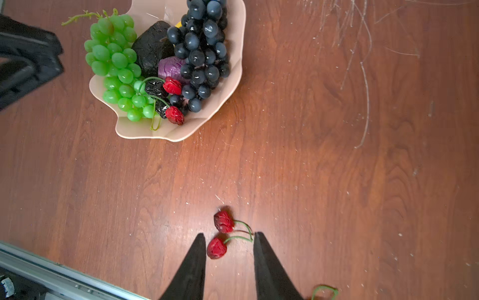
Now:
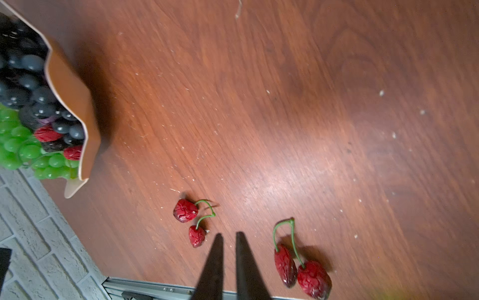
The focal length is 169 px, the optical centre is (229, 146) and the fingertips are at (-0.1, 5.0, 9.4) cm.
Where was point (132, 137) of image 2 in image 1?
[213, 136]
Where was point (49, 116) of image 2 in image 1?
[189, 80]
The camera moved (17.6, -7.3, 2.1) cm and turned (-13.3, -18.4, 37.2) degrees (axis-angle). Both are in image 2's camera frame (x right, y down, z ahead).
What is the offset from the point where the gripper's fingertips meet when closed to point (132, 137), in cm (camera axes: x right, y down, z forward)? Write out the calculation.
Same point in image 1: (213, 136)
Lens distortion: small
Without the rotation = (213, 136) rotated by (13.3, 18.4, -37.2) degrees = (249, 92)
Shift in x = 249 − 132 = 117 px
Pixels from centre = 249 − 229 = 20 px
Depth = (focal length × move right − pixels from centre × move ahead) ÷ shift = (169 × 17.6 − 20 × 2.1) ÷ 117 = (2974.4 − 42) ÷ 117 = 2932.4 ÷ 117 = 25.1 cm
Right of the camera = (x − centre x) × depth ÷ focal length = (132 − 229) × 25.1 ÷ 169 = -14.4 cm
Down from the camera = (y − centre y) × depth ÷ focal length = (137 − 146) × 25.1 ÷ 169 = -1.3 cm
Offset = (right, down, depth) − fingertips = (-14.4, -1.3, 25.1) − (-0.1, 5.0, 9.4) = (-14.3, -6.3, 15.7) cm
Between the fingers? no
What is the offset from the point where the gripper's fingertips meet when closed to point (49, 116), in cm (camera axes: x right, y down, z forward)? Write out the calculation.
Same point in image 1: (189, 80)
Lens distortion: small
Without the rotation = (189, 80) rotated by (13.3, 18.4, -37.2) degrees = (194, 62)
Shift in x = 194 − 49 = 145 px
Pixels from centre = 194 − 229 = -35 px
Depth = (focal length × move right − pixels from centre × move ahead) ÷ shift = (169 × 17.6 − (-35) × 2.1) ÷ 145 = (2974.4 − (-73.5)) ÷ 145 = 3047.9 ÷ 145 = 21.0 cm
Right of the camera ≈ -22.5 cm
Down from the camera ≈ -3.5 cm
Offset = (right, down, depth) − fingertips = (-22.5, -3.5, 21.0) − (-0.1, 5.0, 9.4) = (-22.4, -8.5, 11.6) cm
Between the fingers? no
